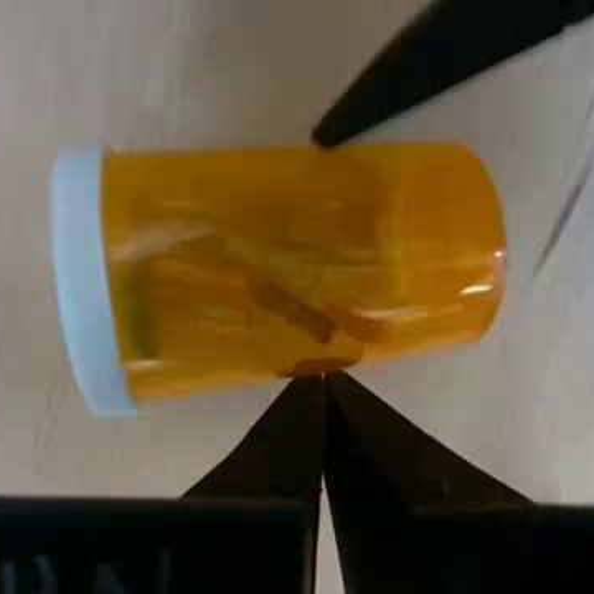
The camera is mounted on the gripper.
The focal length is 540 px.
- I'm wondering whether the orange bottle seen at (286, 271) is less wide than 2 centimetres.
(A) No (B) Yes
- A
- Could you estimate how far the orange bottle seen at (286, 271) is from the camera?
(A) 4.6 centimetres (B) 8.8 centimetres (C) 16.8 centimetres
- B
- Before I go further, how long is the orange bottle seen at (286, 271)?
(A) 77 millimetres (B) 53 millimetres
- A
